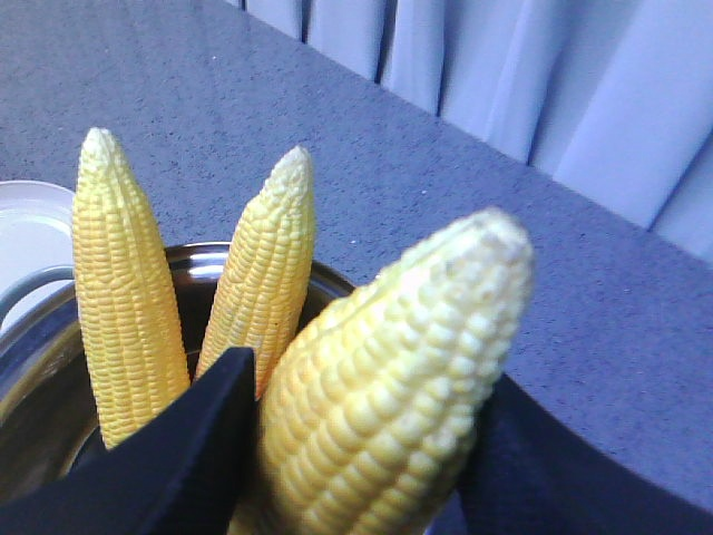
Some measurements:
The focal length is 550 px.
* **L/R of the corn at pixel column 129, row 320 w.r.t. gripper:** Left.
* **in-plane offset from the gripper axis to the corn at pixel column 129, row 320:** 11.6 centimeters to the left; 6.1 centimeters down.
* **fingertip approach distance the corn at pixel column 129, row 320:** 14.8 centimeters.
